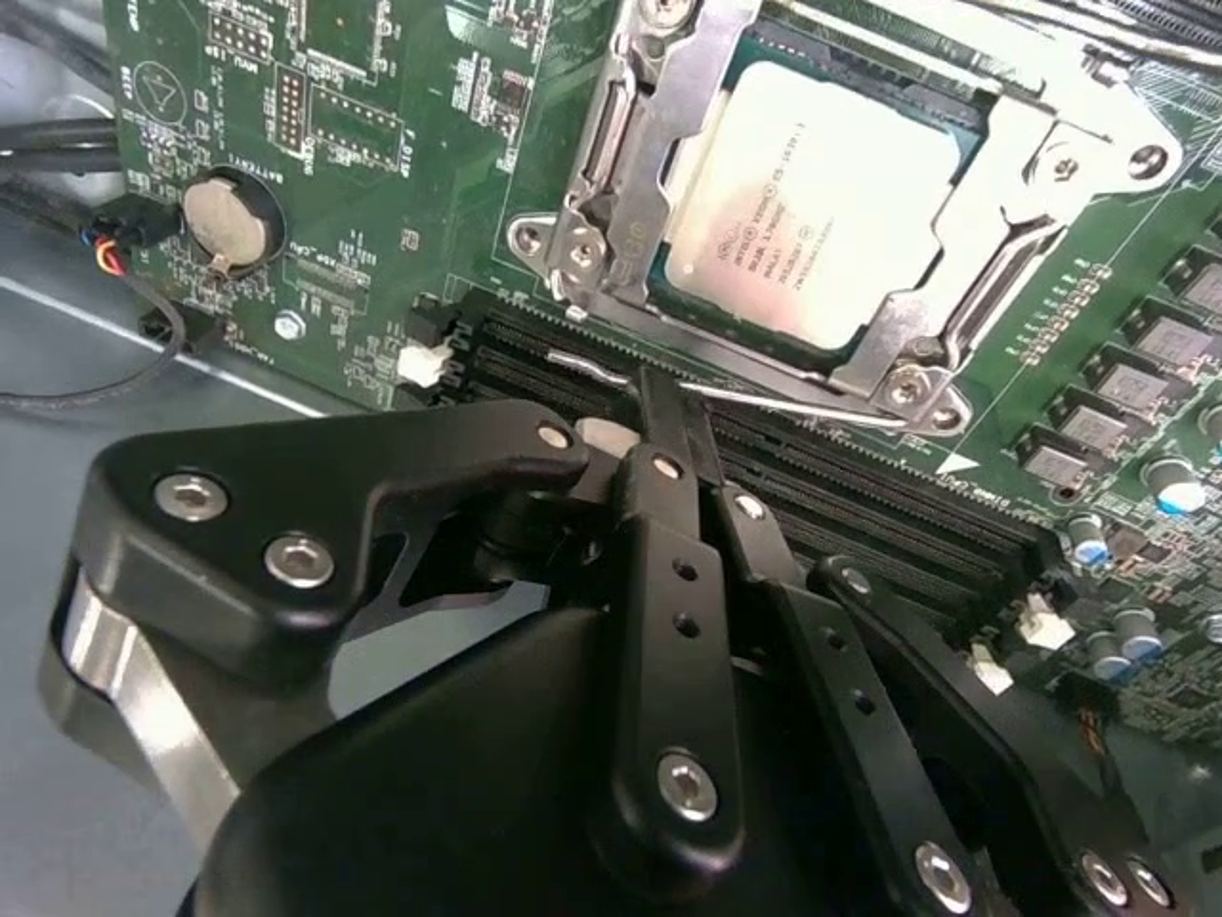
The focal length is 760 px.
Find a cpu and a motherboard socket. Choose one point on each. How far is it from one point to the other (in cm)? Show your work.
Cpu: at (825, 191), depth ≈ 13.1 cm
Motherboard socket: at (573, 249), depth ≈ 15.2 cm
Difference in the image plane ≈ 4.5 cm
Depth difference = 15.2 − 13.1 = 2.1 cm
Distance = √(difference in the image plane² + depth difference²) = √(4.5² + 2.1²) = 5.0 cm
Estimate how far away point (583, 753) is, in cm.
7.0
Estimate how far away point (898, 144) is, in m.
0.124
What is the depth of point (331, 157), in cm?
15.9
